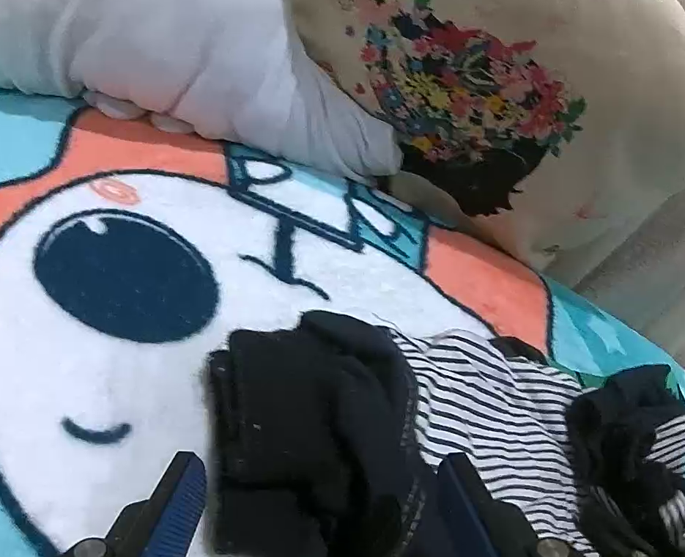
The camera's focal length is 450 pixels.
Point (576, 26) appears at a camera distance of 0.223 metres.
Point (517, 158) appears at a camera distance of 0.303 metres.
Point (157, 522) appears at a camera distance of 0.076 metres.
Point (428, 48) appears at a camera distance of 0.267 metres.
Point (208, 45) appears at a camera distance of 0.261 metres.
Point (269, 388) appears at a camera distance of 0.154 metres.
